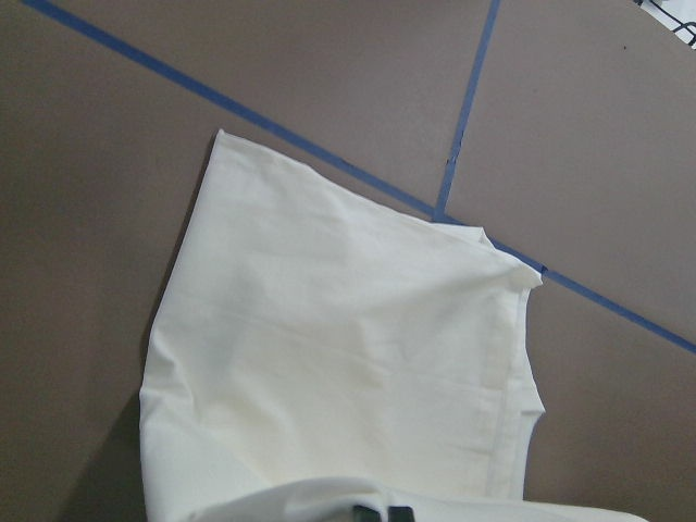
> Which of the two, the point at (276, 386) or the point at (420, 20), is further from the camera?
the point at (420, 20)
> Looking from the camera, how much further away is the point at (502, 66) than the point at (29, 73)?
0.180 m
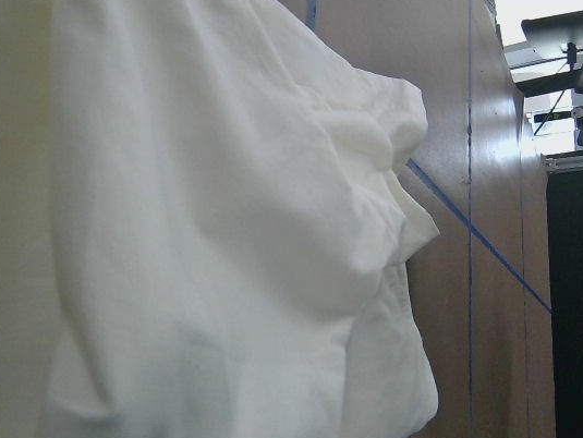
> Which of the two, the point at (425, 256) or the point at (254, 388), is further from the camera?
the point at (425, 256)
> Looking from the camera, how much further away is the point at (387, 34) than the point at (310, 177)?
0.221 m
